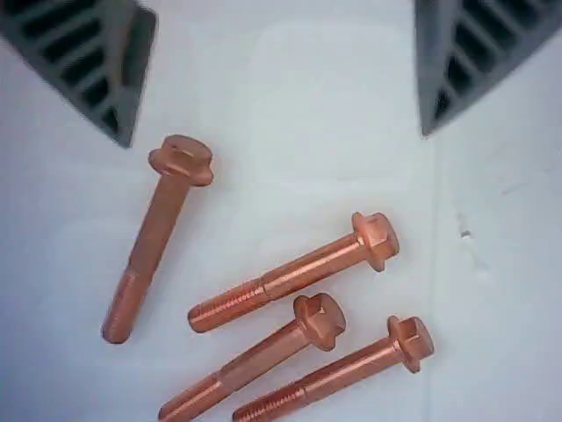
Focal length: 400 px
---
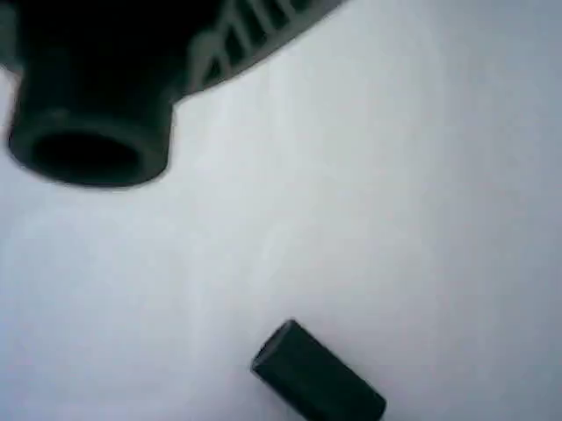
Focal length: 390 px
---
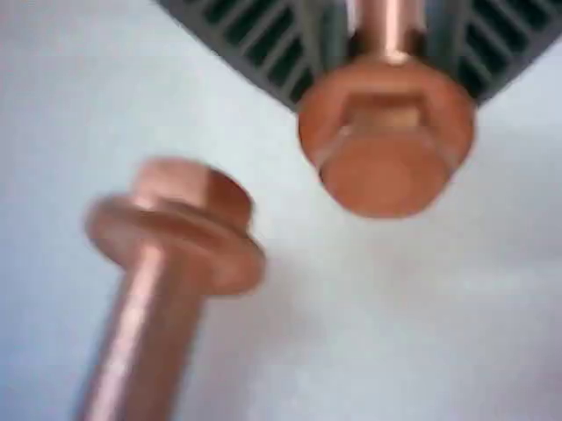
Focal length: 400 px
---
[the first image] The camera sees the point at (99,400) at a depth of 24 cm.
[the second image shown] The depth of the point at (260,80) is 24 cm.
